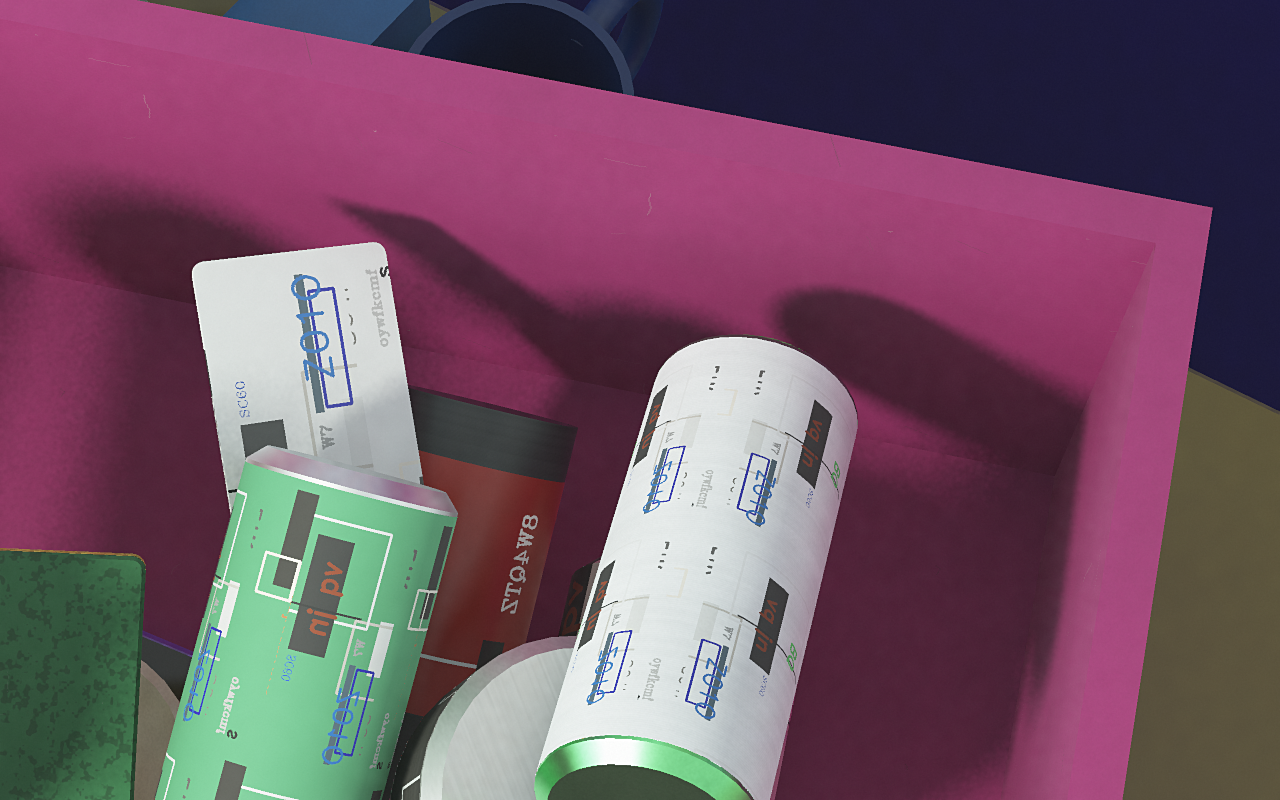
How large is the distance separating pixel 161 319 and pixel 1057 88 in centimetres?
63.4

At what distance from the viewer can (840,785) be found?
2.660 feet

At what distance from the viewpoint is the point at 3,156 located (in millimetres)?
786

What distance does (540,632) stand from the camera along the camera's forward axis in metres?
0.826

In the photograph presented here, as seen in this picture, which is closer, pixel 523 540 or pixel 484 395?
pixel 523 540

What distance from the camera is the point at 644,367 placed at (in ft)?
2.731

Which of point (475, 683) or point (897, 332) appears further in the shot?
point (897, 332)

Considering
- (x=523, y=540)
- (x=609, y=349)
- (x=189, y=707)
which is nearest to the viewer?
(x=189, y=707)

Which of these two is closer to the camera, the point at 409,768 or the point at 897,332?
the point at 409,768

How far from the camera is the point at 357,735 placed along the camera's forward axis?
68.2cm

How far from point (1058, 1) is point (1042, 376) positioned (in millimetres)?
566

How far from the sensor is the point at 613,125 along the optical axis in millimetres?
698

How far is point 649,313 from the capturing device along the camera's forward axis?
79.4 cm

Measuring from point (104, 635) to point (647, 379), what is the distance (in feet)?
0.625

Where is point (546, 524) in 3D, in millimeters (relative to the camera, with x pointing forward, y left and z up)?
(764, 25, -33)

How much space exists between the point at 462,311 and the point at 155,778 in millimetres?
156

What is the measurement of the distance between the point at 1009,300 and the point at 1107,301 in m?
0.026

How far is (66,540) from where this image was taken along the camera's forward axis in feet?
2.737

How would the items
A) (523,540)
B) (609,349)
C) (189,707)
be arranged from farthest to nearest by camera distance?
1. (609,349)
2. (523,540)
3. (189,707)

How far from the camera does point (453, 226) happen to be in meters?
0.767

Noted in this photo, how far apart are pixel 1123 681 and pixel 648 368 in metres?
0.223

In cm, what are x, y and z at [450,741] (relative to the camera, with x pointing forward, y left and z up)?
(68.8, 4.5, -8.1)

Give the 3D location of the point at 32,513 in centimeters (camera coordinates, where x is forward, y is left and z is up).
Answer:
(83.7, 17.6, -3.3)
